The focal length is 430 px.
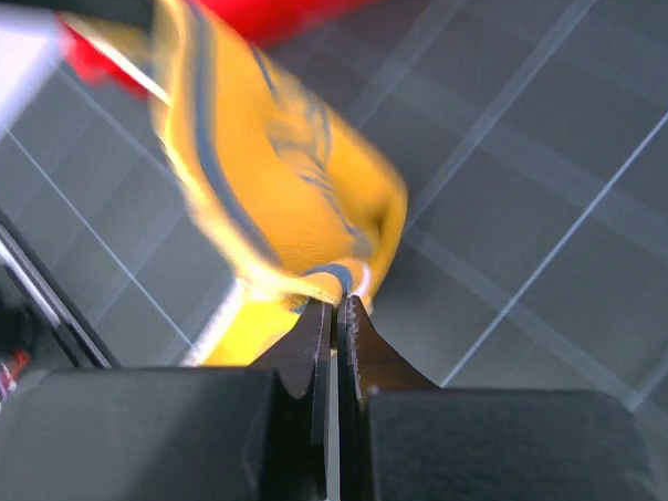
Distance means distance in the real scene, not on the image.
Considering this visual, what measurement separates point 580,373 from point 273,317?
0.253 m

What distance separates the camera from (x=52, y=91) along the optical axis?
1.941 feet

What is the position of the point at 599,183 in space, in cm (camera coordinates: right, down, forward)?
(21.5, -5.5, 34.3)

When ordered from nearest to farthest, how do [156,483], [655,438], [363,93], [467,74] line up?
[156,483] < [655,438] < [467,74] < [363,93]

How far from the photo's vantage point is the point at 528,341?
0.336 meters

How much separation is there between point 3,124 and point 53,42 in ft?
0.441

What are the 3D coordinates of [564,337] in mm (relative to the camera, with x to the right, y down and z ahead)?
(178, 67, 328)

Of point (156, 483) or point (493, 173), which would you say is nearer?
point (156, 483)

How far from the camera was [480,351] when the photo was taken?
0.346 metres

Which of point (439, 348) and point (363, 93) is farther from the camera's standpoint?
point (363, 93)

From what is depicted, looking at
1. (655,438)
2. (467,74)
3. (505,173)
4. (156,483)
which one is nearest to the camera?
(156,483)

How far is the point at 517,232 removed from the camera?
35.6 centimetres

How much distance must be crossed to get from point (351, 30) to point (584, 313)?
1.160 feet

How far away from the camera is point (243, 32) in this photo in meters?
0.450

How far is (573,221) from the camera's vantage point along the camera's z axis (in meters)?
0.343

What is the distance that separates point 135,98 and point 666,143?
556 millimetres

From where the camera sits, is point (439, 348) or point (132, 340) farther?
point (132, 340)

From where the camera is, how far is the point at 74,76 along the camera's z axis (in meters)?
0.584

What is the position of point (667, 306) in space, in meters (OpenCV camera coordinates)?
(0.246, 0.042, 0.310)

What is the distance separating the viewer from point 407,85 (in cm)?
41.8

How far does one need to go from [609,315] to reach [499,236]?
101 millimetres

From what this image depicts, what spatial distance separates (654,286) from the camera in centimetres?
31.5

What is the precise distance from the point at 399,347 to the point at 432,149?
18.1 centimetres
